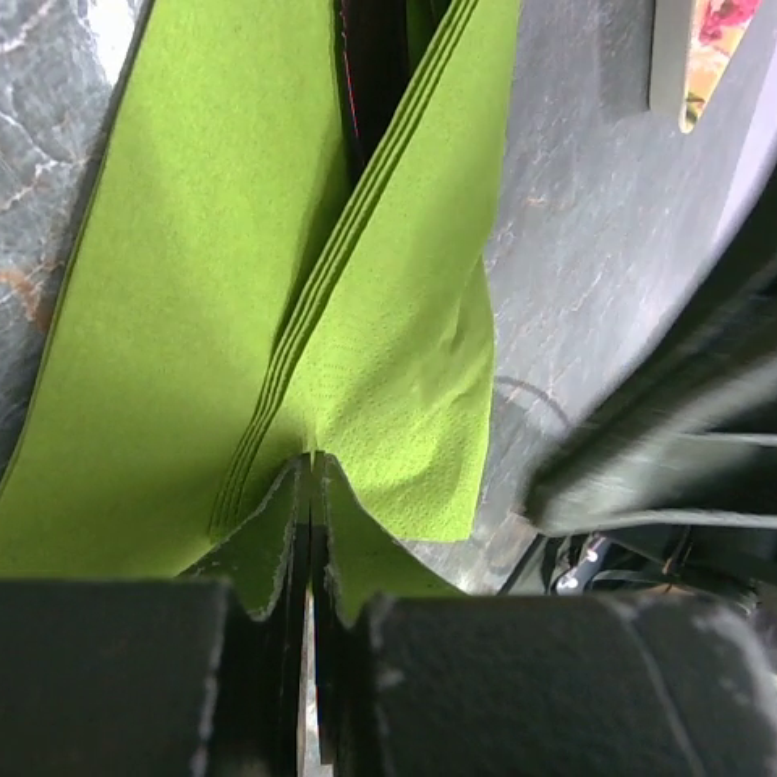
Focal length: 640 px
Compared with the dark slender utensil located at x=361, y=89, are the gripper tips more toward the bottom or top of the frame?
Bottom.
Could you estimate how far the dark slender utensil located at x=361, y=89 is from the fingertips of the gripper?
3.2 inches.
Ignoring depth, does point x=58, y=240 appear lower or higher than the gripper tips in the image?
Higher.
